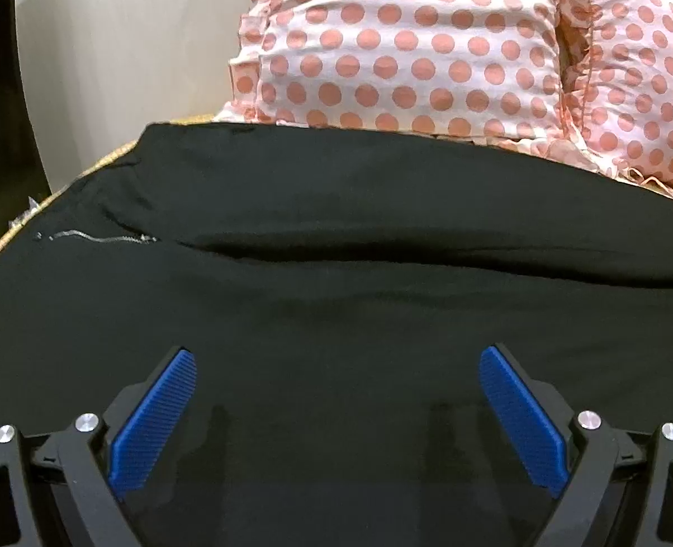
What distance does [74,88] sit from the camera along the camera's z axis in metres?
0.54

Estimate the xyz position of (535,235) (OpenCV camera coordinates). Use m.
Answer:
(0.131, -0.023, 0.199)

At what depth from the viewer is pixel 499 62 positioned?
13.28 inches

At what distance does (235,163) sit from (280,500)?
0.940 ft

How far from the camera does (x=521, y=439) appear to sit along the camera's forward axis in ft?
0.26

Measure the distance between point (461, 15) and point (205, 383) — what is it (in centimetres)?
45.9

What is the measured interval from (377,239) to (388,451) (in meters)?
0.12

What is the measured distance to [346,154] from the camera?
308 mm

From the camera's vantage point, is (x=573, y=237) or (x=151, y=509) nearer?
(x=151, y=509)

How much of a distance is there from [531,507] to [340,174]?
9.93 inches

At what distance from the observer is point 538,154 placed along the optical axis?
0.36 meters

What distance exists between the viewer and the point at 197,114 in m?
0.57

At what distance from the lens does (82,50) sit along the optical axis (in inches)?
18.79

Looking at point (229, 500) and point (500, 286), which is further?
point (500, 286)

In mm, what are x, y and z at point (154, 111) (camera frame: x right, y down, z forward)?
(-372, -325, 574)

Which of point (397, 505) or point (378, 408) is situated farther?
point (378, 408)

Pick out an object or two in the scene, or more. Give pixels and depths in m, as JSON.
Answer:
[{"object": "silver zipper", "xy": [100, 239], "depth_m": 0.224}]

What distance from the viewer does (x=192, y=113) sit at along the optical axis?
0.57 m
